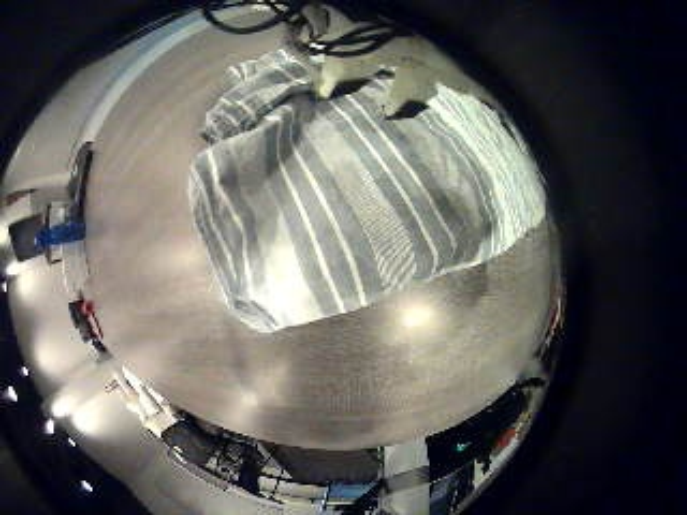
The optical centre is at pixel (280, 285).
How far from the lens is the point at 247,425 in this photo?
0.22 metres

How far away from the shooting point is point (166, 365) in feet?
0.81

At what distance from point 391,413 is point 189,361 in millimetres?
276

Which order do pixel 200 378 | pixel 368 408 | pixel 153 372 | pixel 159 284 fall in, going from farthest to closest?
pixel 153 372
pixel 200 378
pixel 159 284
pixel 368 408

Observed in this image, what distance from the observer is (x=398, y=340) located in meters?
0.11

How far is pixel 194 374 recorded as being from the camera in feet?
0.70

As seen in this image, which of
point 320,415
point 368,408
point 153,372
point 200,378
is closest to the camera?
point 368,408

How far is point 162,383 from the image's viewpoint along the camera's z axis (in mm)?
291

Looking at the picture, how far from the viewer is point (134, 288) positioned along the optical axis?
0.707 ft

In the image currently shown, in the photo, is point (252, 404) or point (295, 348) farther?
point (252, 404)

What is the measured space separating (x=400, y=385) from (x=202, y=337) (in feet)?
0.73

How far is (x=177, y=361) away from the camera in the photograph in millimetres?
223

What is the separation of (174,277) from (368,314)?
201 millimetres

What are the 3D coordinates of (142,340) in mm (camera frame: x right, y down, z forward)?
(-283, 113, 258)

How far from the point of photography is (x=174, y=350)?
0.21 meters

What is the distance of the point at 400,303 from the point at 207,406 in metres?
0.34

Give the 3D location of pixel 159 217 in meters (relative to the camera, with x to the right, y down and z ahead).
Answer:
(-0.142, -0.081, 0.154)

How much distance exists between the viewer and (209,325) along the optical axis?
16.8 cm

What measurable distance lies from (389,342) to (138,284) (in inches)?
13.16

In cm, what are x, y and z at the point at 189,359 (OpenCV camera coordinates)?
(-13.2, 10.9, 20.5)

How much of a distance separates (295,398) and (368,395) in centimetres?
8.0

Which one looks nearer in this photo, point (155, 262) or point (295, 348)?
point (295, 348)

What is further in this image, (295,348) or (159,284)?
(159,284)
